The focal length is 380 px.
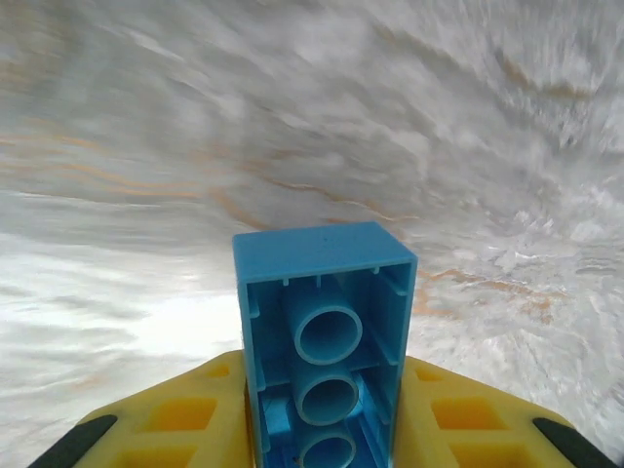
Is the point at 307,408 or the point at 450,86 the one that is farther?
the point at 450,86

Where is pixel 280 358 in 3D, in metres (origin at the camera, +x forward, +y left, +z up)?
(0.078, 0.007, -0.025)

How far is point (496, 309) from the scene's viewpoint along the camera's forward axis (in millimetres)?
151

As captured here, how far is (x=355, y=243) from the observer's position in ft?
0.243

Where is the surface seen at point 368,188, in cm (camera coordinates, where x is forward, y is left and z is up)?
(13.3, -1.8, 1.6)

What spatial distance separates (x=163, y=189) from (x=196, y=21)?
0.173ft

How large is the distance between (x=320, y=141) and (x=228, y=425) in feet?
0.299

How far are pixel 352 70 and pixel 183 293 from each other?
0.096 m

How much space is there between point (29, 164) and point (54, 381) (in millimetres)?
81

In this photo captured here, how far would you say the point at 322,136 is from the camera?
12.7 cm

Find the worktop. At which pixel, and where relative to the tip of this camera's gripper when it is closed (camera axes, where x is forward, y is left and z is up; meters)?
[439, 146], offset (0.038, -0.041, 0.065)

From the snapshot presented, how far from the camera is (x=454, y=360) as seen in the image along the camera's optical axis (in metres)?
0.155

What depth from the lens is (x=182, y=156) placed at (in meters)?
0.124

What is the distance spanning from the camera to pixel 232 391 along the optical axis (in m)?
0.072

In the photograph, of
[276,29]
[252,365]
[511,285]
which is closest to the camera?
[252,365]

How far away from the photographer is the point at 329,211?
0.438 ft

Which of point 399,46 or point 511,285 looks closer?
point 399,46

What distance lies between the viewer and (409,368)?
0.266 feet

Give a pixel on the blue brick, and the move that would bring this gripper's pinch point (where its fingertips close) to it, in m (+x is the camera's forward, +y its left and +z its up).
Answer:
[323, 292], offset (-0.022, 0.000, 0.024)
